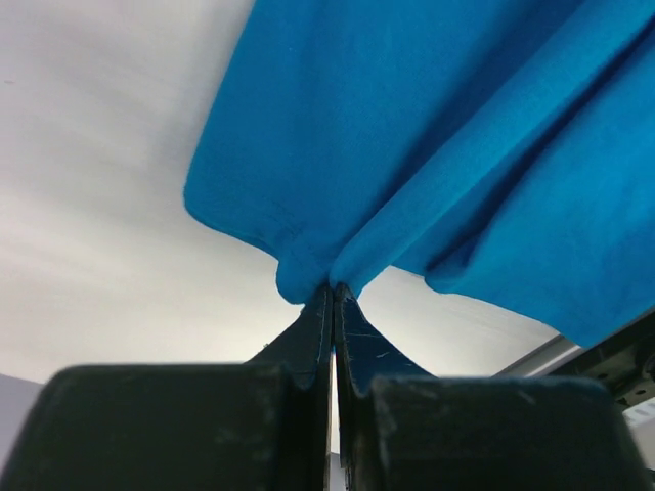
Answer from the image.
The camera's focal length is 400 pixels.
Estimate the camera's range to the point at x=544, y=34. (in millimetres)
128

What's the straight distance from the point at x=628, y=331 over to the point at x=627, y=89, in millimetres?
159

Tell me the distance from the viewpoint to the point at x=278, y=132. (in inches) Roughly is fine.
6

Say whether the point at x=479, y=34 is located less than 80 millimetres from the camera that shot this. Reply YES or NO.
NO.

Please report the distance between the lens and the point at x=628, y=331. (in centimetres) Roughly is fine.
23

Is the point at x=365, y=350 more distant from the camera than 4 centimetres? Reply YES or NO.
YES.

